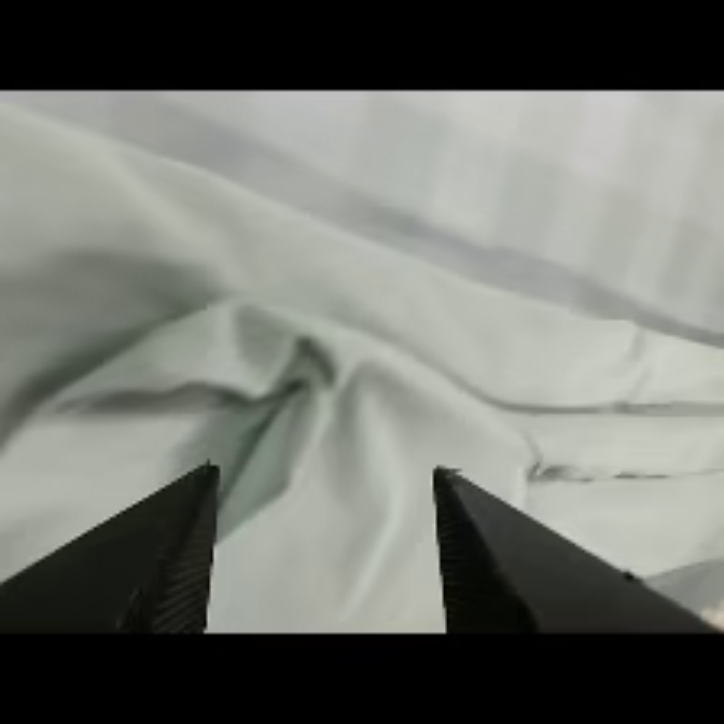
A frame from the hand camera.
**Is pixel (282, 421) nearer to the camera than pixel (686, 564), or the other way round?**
Pixel (282, 421)

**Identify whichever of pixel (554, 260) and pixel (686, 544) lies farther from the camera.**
Pixel (686, 544)

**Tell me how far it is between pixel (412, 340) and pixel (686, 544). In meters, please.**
Approx. 0.419 m

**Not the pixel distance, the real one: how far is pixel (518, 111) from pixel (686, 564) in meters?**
Approx. 0.464 m

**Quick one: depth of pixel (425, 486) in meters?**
Approx. 0.333 m

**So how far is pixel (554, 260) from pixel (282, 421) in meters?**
Approx. 0.151 m

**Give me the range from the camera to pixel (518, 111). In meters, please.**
Approx. 0.288 m

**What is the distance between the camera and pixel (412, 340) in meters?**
Approx. 0.292 m

